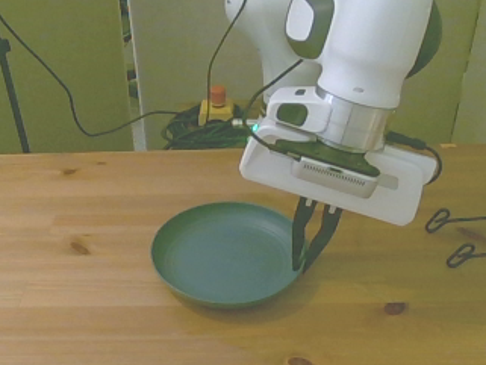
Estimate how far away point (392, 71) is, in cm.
55.8
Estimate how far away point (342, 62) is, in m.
0.570
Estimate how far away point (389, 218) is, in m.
0.637
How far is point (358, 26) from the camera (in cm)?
54.9
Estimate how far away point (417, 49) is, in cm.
55.9
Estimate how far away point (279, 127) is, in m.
0.620
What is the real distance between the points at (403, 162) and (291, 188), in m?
0.121
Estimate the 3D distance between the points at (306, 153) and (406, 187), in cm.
11.0
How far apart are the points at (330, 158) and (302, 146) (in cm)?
3.4
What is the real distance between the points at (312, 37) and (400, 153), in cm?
15.4
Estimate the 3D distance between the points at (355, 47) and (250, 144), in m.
0.151
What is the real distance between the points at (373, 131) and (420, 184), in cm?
8.3
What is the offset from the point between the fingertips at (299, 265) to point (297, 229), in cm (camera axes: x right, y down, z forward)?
-0.7, -4.6, -3.1
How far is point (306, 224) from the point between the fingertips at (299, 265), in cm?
6.3
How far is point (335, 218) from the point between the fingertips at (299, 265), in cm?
8.3
